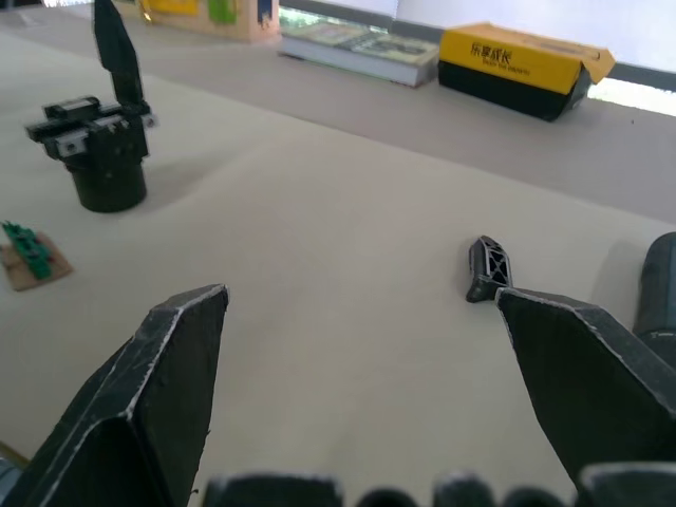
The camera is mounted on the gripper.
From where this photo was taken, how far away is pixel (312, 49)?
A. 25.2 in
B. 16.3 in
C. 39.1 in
A. 25.2 in
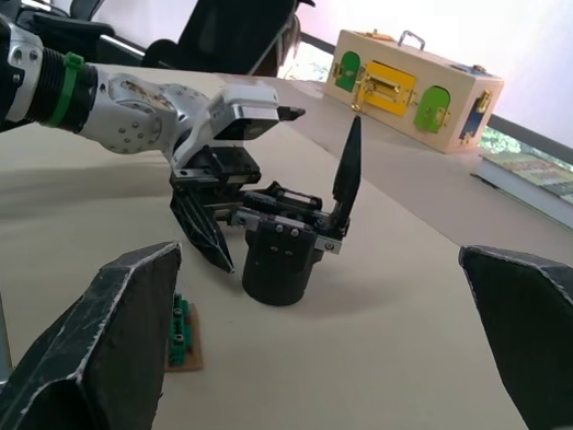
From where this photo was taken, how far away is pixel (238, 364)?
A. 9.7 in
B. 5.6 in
A. 9.7 in
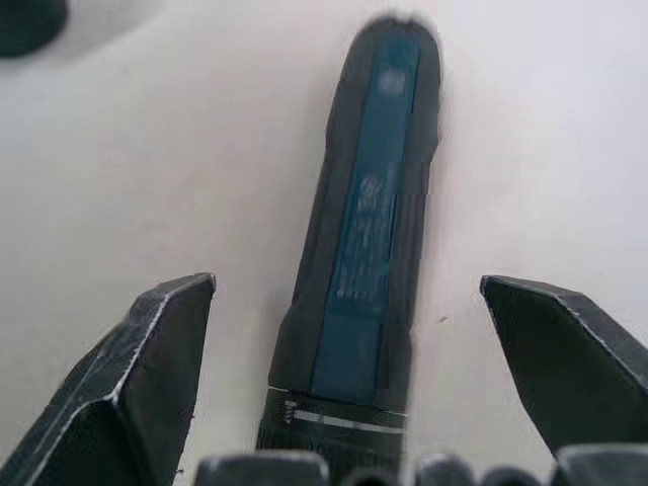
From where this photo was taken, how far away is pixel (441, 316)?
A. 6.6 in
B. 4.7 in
B. 4.7 in
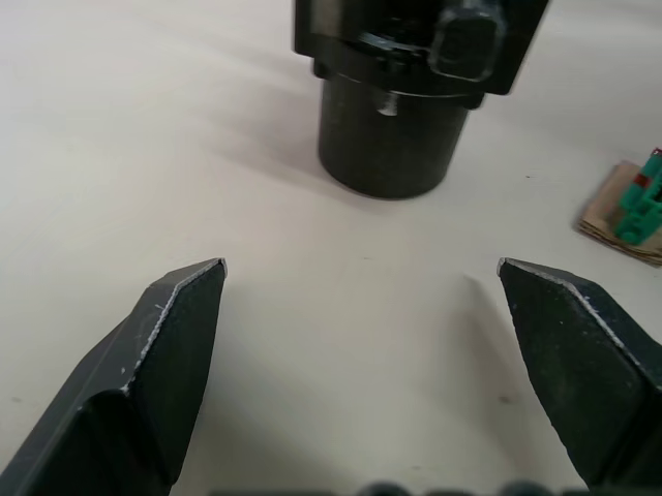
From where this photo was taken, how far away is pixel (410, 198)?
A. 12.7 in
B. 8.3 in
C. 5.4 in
C. 5.4 in
